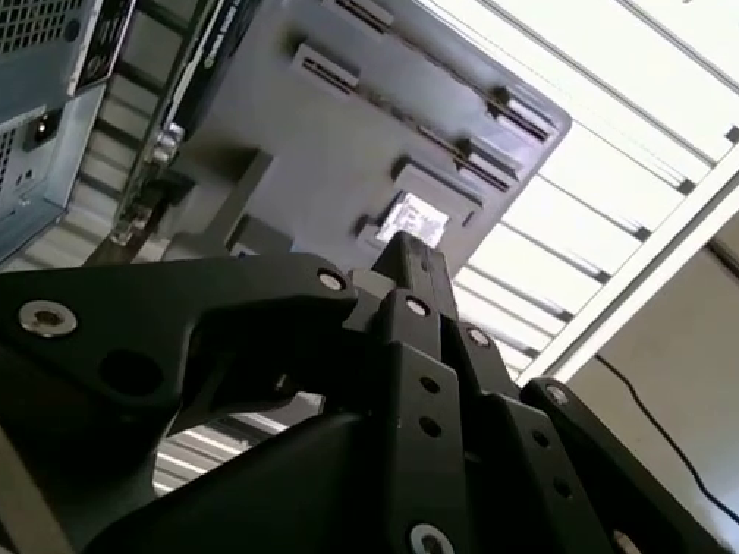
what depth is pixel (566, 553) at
about 7 cm
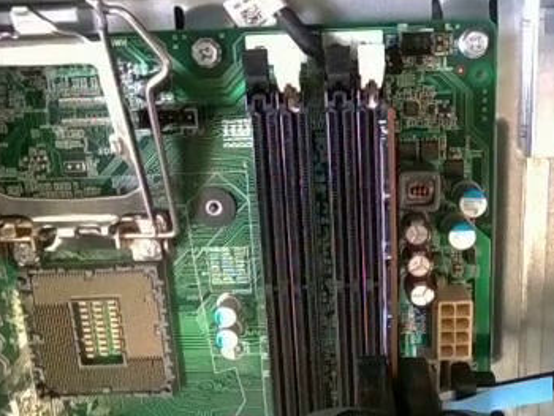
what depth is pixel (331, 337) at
about 18 cm
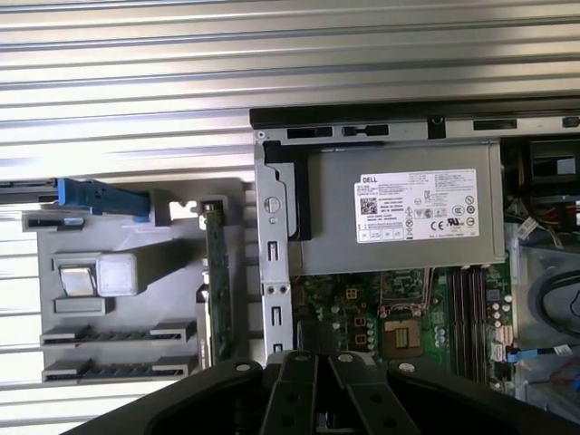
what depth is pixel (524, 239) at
about 35 cm
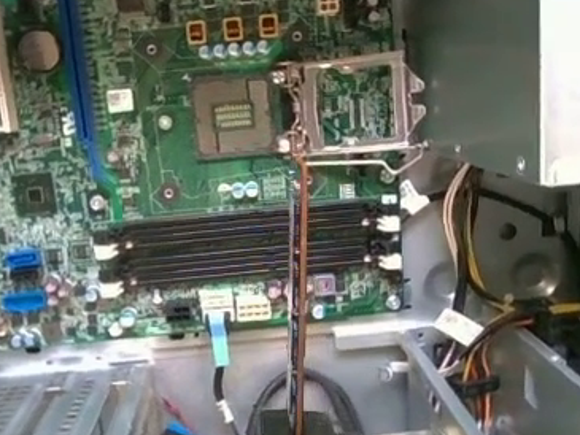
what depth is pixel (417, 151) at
about 36 cm
